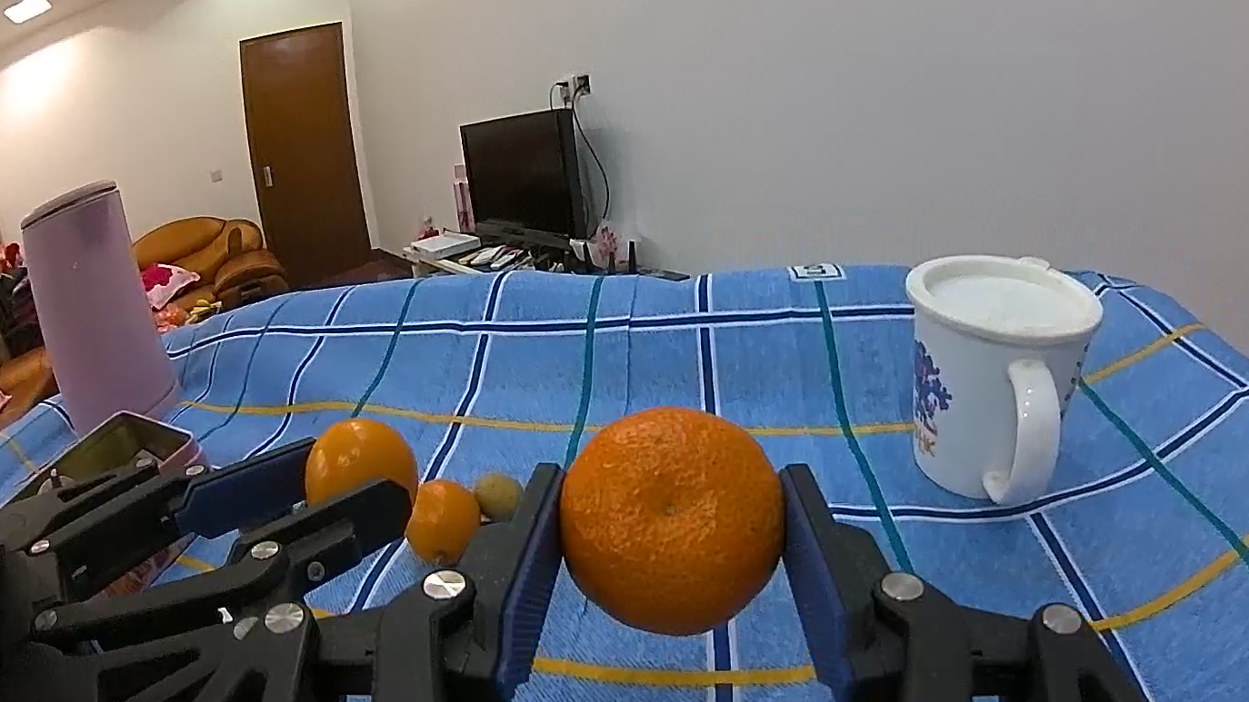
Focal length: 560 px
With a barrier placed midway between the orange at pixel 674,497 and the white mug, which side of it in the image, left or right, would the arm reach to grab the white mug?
Right
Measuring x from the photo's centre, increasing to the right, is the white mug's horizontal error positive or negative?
Positive
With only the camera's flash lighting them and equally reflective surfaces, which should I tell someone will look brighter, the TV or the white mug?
The white mug
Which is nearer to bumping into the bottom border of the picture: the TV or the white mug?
The white mug
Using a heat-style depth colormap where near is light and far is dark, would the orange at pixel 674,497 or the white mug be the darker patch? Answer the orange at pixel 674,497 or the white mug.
The white mug
